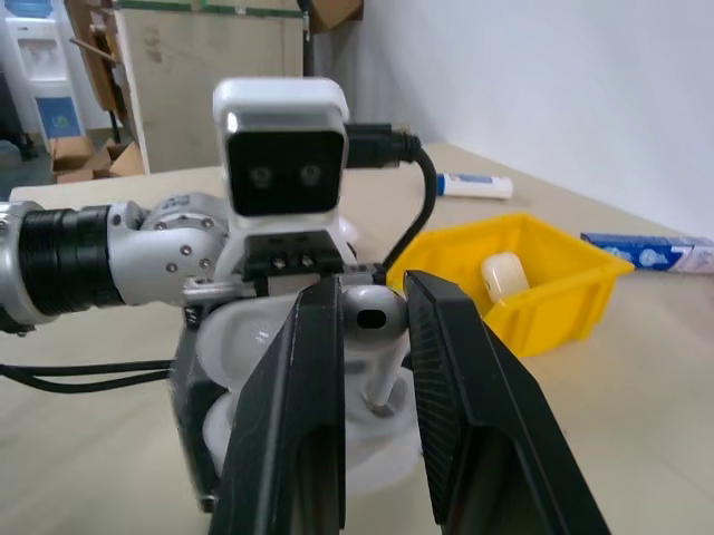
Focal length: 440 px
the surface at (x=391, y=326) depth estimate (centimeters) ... 9.7
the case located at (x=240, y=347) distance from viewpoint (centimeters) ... 12.6
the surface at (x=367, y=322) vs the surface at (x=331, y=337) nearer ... surface at (x=331, y=337)
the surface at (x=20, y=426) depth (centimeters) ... 29.7
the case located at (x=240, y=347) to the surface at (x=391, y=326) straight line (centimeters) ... 5.2
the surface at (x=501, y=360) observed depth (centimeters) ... 6.8
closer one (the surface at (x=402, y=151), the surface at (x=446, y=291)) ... surface at (x=446, y=291)
